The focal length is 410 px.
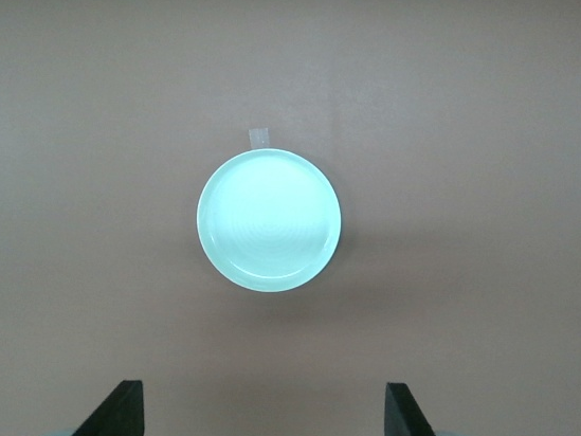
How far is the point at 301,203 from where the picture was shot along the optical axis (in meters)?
0.534

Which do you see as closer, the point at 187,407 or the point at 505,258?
the point at 505,258

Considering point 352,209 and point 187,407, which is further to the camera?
point 187,407

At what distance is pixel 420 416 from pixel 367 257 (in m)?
0.423

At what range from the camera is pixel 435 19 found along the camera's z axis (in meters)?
0.497

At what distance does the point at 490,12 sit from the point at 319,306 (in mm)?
418

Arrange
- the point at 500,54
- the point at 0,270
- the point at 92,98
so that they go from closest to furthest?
the point at 500,54 → the point at 92,98 → the point at 0,270

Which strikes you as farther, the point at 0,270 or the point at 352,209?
the point at 0,270

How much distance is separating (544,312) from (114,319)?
1.923 feet

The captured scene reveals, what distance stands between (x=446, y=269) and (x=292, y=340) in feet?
0.745

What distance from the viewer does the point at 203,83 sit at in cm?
52.1

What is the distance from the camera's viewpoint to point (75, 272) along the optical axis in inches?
22.21

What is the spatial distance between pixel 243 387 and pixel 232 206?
25.9 centimetres

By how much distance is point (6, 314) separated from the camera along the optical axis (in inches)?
22.77

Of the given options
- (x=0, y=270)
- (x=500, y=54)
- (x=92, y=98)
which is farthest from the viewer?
(x=0, y=270)

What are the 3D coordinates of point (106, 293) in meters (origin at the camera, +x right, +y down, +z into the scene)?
(-0.257, 0.106, 0.566)

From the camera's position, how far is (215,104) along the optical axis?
52.4 centimetres

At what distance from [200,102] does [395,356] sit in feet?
1.393

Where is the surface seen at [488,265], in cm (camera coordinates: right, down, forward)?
(25.8, 6.2, 53.1)

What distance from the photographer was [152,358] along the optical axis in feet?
1.887

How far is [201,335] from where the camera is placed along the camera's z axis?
1.860ft

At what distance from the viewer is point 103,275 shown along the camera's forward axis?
0.563 m

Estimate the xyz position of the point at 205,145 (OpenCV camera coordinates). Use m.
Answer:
(-0.109, -0.093, 0.532)
